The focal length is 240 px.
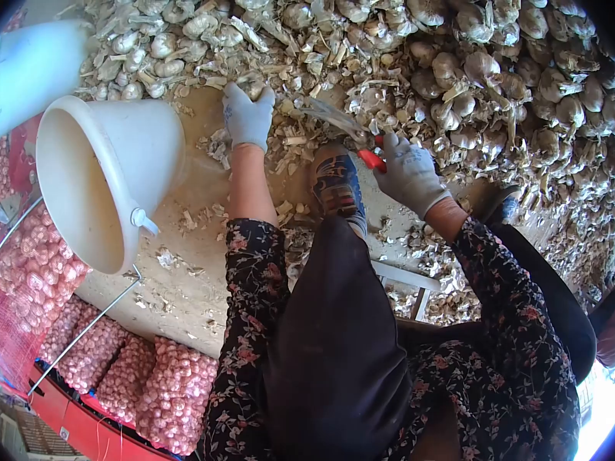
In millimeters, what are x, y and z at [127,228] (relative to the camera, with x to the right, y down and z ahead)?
(-245, -5, 255)

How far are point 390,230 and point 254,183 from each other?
33.8cm

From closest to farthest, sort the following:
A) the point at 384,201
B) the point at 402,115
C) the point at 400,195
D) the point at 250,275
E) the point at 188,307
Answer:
the point at 250,275, the point at 400,195, the point at 402,115, the point at 384,201, the point at 188,307

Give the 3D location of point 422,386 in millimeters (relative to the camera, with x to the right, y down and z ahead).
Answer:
(114, 149, 171)

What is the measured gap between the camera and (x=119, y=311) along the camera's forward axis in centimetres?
102.5

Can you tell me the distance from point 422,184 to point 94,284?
4.950 feet

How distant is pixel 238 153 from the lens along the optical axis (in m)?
0.32

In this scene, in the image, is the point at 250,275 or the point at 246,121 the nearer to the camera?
the point at 250,275

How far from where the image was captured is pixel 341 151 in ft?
1.35

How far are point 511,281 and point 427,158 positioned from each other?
0.22 meters

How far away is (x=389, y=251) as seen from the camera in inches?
21.92

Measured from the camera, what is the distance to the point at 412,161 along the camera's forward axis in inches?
12.17

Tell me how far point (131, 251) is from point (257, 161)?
0.24 m

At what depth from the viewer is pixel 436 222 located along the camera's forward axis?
28.9 cm

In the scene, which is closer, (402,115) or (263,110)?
(263,110)

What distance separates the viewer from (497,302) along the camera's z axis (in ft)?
0.75

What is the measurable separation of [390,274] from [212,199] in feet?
1.54

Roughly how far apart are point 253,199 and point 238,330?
0.568 ft

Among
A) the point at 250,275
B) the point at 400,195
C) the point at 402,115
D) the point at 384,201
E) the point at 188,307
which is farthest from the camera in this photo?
the point at 188,307

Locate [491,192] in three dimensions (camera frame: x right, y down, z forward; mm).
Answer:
(435, -92, 428)

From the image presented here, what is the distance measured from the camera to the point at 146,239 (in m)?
0.63

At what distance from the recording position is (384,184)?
344 millimetres

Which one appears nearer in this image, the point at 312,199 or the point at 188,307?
the point at 312,199
